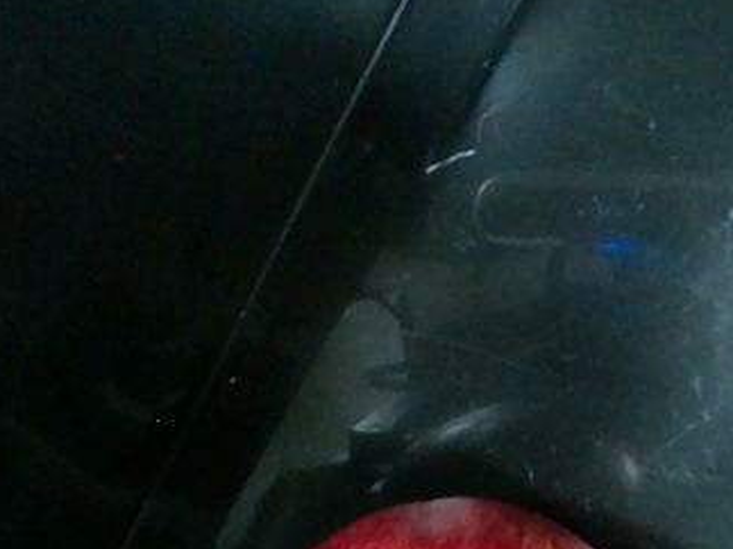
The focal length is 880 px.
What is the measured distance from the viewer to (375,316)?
17.9cm

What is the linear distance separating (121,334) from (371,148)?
0.059 metres

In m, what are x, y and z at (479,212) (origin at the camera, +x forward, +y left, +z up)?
(0.171, -0.022, 0.012)

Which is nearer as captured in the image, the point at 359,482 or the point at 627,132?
the point at 627,132

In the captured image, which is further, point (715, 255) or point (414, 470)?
point (414, 470)

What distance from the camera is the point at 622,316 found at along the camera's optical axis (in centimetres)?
16.4

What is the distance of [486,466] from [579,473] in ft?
0.062

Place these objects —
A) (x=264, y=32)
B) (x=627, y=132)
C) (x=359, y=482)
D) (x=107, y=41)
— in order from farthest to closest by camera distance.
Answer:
(x=359, y=482), (x=627, y=132), (x=264, y=32), (x=107, y=41)

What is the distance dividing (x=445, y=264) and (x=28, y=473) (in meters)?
0.082

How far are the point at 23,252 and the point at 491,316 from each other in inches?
3.38

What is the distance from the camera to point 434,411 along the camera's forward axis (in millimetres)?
177

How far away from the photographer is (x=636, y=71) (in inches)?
6.34

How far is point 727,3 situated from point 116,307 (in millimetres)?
117

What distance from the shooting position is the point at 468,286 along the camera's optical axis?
173mm

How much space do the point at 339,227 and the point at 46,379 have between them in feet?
0.210

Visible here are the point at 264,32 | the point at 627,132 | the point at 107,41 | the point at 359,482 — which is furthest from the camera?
the point at 359,482

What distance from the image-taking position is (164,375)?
17.3 centimetres

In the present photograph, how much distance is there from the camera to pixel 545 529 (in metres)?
0.140

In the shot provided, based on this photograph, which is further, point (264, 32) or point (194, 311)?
point (194, 311)

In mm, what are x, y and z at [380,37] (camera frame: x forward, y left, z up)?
(175, -3, 44)

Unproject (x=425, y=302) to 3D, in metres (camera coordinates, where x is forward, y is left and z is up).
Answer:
(0.176, -0.012, -0.006)

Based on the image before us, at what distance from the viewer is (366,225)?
0.586ft

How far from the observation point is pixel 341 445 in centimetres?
18.3
